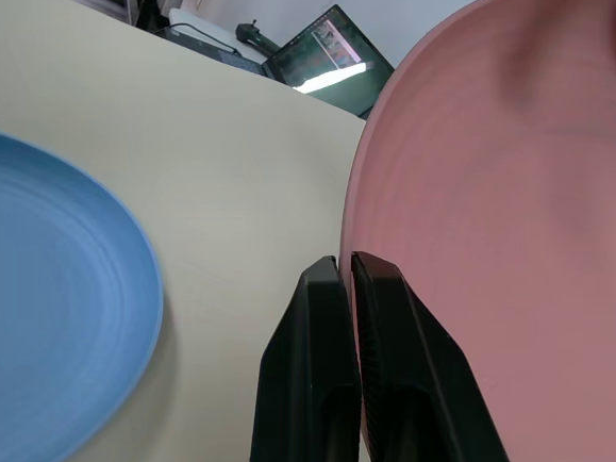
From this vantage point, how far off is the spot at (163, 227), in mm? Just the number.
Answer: 262
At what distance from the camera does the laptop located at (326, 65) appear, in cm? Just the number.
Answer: 91.8
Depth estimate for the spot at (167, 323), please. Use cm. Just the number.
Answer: 22.0
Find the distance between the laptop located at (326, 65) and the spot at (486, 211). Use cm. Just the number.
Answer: 86.0
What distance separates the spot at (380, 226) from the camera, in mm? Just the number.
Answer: 113
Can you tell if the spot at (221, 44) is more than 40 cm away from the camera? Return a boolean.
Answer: true
